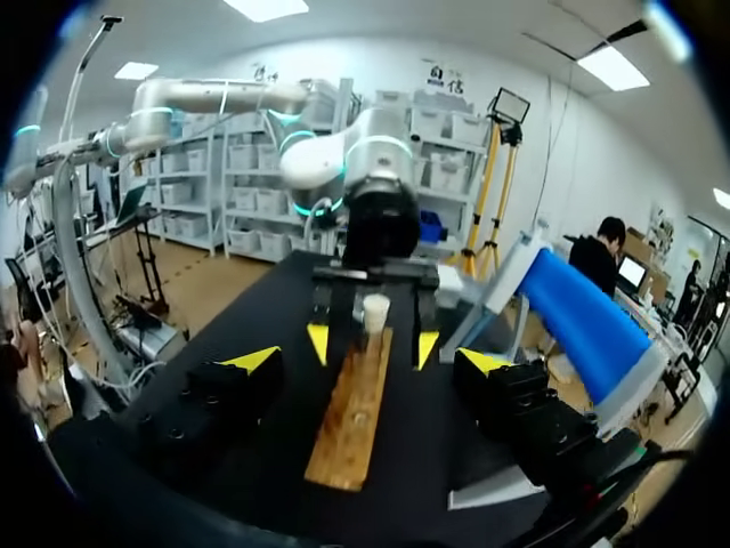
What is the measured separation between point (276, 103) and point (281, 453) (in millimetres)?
751

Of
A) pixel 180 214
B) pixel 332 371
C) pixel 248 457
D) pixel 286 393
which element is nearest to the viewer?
pixel 248 457

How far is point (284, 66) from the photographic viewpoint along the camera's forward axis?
6.174 feet

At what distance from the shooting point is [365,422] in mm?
215

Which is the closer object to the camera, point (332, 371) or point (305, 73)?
point (332, 371)

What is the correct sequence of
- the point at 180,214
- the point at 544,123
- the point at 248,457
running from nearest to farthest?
1. the point at 248,457
2. the point at 544,123
3. the point at 180,214

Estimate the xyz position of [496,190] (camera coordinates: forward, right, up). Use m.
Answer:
(2.064, 1.255, 0.755)

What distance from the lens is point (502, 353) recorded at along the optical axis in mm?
445

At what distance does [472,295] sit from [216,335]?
63.4 centimetres

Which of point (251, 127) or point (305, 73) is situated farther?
point (305, 73)

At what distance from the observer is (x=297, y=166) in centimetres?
31.7

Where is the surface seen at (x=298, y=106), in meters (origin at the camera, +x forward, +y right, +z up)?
(0.547, -0.201, 0.448)

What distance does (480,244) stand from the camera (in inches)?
90.19

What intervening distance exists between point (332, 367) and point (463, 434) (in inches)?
9.60

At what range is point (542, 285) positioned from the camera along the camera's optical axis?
0.784ft

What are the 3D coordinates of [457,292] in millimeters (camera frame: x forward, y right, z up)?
(584, 225, -67)

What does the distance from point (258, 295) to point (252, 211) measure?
186.7 centimetres

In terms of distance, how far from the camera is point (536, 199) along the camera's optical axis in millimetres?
2023

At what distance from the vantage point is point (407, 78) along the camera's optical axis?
5.926ft

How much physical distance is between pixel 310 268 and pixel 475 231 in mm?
1420

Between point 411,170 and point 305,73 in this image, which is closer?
point 411,170

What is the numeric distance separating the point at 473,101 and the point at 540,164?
37.14 inches

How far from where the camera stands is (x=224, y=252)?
95.95 inches
